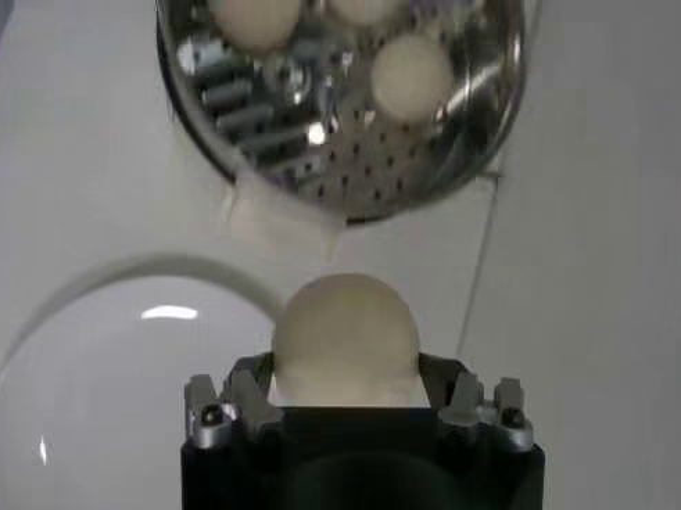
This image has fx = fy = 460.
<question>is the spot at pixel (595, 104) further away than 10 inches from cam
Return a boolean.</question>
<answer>true</answer>
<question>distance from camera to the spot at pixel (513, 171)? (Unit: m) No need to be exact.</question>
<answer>0.62 meters</answer>
